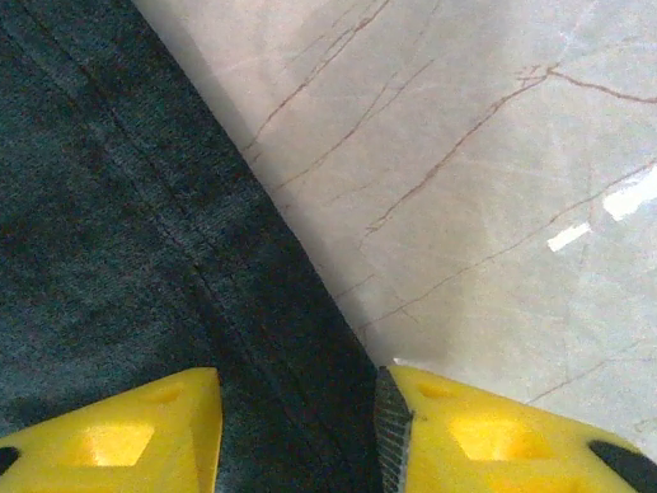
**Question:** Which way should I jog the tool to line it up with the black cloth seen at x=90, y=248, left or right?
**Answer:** left

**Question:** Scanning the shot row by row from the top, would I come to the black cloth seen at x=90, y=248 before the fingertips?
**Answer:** yes

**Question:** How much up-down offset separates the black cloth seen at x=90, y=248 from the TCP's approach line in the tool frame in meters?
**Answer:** 0.021 up

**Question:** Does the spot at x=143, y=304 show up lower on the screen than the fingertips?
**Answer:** no

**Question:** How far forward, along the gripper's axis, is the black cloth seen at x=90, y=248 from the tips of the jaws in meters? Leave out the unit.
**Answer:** 0.017

